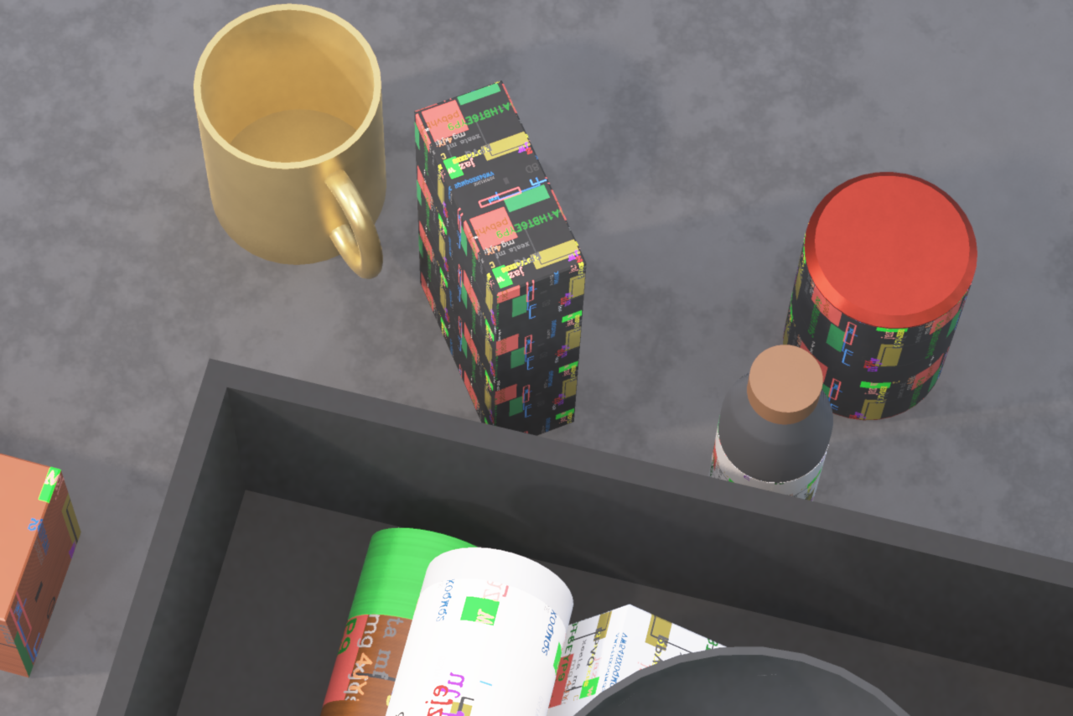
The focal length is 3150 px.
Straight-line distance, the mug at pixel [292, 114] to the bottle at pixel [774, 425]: 1.0 feet.
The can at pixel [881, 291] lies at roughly 4.4 feet from the camera.
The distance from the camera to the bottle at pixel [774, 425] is 4.3 feet.
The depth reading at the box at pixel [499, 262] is 4.2 feet.
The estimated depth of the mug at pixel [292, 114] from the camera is 4.9 feet.
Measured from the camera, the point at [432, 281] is 4.6 feet away.
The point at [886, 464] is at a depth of 4.7 feet.
